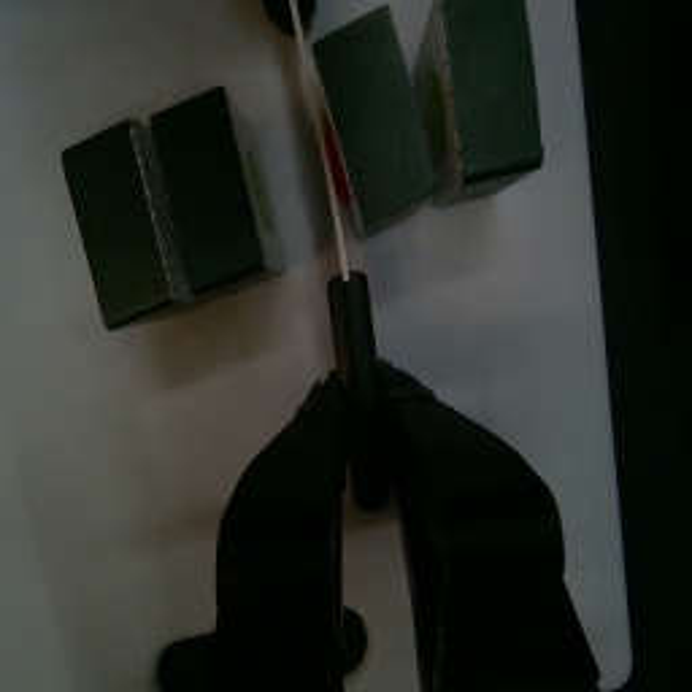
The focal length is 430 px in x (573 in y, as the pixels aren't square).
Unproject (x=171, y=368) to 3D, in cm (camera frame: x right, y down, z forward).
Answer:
(-5.9, 0.6, 14.4)

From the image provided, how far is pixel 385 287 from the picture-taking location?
0.468ft

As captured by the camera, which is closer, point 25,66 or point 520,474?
point 520,474

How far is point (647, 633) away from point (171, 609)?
169 mm

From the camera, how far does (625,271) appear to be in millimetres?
141

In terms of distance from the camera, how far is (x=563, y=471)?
146 millimetres

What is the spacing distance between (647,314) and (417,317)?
7.8cm

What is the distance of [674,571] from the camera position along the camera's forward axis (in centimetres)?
14.8

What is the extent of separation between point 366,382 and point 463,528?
0.052 metres

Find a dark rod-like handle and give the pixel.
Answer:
[350,325]

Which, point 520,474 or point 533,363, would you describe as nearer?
point 520,474

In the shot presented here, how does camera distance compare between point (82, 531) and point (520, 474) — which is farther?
point (82, 531)

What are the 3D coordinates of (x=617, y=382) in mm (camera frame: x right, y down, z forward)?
(93, 9, 144)

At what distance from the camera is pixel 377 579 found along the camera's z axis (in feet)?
0.484

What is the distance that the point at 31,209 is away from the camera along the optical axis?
0.141 m

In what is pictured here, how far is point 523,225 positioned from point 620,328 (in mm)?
42

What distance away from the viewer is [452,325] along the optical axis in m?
0.144

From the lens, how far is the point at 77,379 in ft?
0.475
